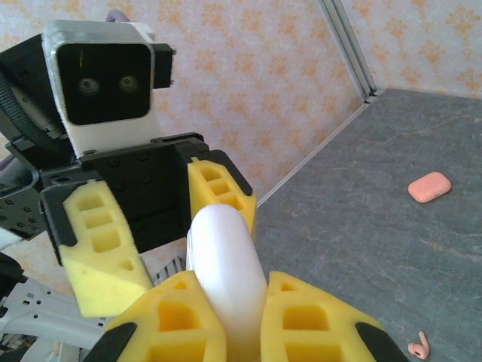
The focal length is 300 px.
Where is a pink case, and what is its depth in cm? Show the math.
Pixel: (431, 186)
Endpoints: (424, 176), (434, 197)
Size in the image = √((434 − 424)² + (197 − 176)²) = 23 px
True size ≈ 4.0 cm
Distance from the camera = focal length × true size ÷ size in the image = 300 × 4.0 ÷ 23 = 52.2 cm
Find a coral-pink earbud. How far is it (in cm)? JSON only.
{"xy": [420, 351], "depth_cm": 36.1}
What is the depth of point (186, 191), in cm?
17.3
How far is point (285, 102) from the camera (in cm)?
78.8
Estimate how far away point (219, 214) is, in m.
0.102
